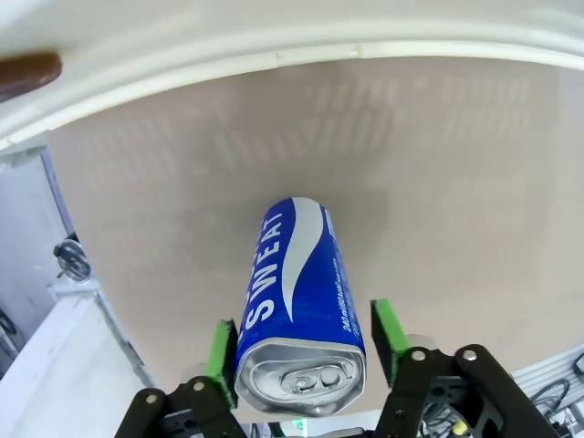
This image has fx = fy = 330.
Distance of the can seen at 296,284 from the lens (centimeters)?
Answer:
The depth is 13.3 cm.
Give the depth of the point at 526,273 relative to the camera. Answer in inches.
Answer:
I'd estimate 10.4 in.
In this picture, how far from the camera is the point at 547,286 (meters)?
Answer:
Close to 0.274 m.
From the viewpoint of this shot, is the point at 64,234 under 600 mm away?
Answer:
No.
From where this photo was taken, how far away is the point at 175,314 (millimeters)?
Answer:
Roughly 275 mm.
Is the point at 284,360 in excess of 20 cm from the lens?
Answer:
No.
